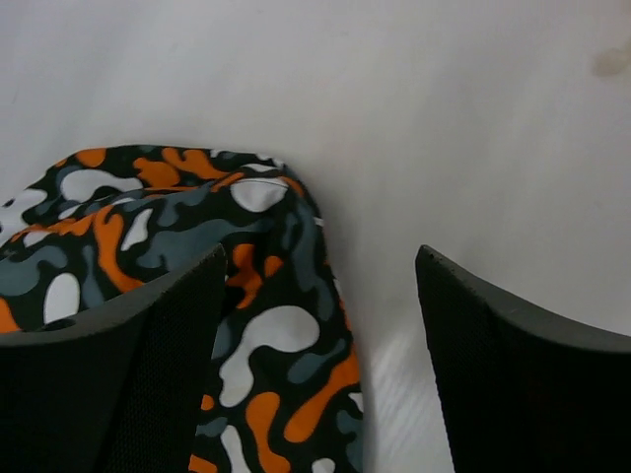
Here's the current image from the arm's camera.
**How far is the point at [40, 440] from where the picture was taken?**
0.059 m

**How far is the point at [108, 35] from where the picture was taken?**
0.444 m

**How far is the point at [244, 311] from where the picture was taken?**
0.231 m

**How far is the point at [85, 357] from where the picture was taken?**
0.067 m

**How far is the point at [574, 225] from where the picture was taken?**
0.223 m

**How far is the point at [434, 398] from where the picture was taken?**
0.226 m

